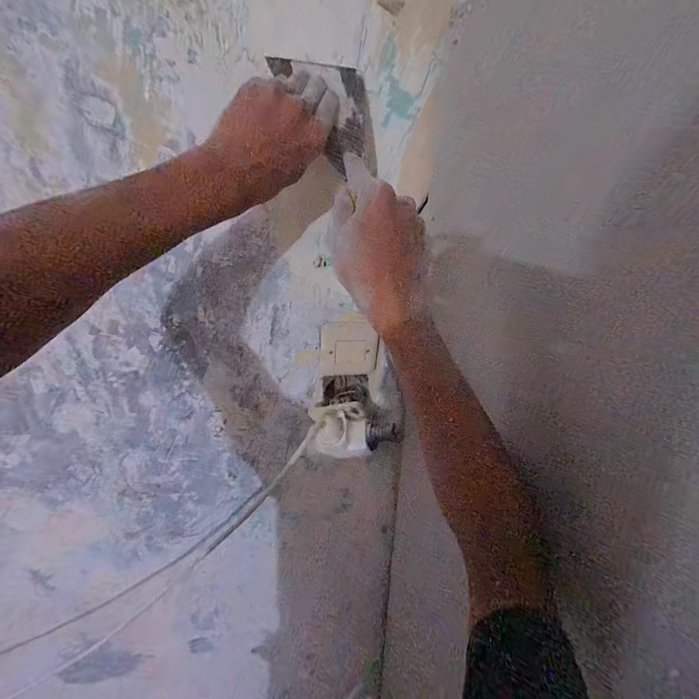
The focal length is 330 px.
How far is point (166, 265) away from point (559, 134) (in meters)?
0.417

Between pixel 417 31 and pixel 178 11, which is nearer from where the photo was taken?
pixel 178 11

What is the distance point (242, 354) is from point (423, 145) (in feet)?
1.091

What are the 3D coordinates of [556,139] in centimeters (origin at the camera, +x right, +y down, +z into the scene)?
(19.0, -19.3, 30.1)

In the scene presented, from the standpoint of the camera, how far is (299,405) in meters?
0.496

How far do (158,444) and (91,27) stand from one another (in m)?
0.461

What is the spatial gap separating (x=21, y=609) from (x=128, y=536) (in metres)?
0.218

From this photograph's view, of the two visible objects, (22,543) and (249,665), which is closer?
(22,543)

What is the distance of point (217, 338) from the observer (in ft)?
1.378

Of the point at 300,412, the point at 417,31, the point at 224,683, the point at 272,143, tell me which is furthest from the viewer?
the point at 224,683

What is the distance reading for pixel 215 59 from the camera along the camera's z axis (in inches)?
11.90

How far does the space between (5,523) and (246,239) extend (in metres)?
0.558

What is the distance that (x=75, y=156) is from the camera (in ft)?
1.014

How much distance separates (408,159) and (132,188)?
28.6 centimetres

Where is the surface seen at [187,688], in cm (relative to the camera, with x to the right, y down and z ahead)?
(-35.1, 73.4, 70.6)

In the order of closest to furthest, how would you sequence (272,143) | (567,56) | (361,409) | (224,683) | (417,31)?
(272,143) < (567,56) < (417,31) < (361,409) < (224,683)

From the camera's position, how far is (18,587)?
532mm

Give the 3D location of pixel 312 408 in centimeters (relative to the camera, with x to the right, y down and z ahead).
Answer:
(-5.6, 9.1, 50.1)

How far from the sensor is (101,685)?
0.655 metres

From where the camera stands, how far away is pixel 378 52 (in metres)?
0.325

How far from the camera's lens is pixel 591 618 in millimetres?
212

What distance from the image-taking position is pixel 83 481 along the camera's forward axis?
1.566 ft

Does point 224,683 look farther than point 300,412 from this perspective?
Yes
